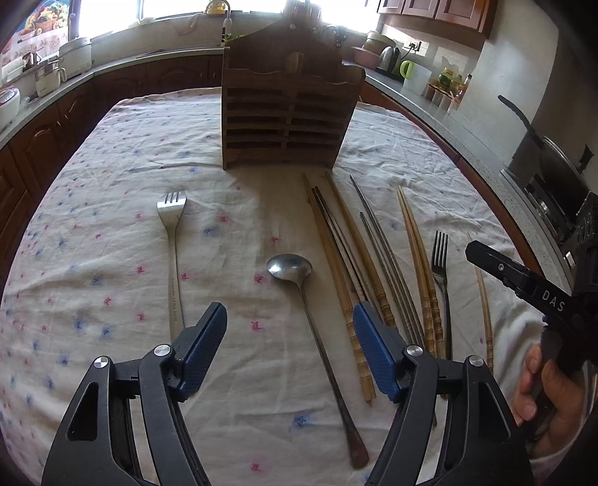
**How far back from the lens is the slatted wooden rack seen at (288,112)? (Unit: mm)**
Measured from the camera, the slatted wooden rack seen at (288,112) is 210 mm away.

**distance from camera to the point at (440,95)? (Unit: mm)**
The point at (440,95) sits 733 mm from the camera.

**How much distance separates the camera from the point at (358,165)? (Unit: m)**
The distance between the lens and the point at (358,165) is 0.303 m.

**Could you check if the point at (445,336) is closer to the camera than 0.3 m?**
yes

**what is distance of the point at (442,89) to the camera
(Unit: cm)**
The depth of the point at (442,89) is 77.4 cm.

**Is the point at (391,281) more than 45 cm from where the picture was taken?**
no

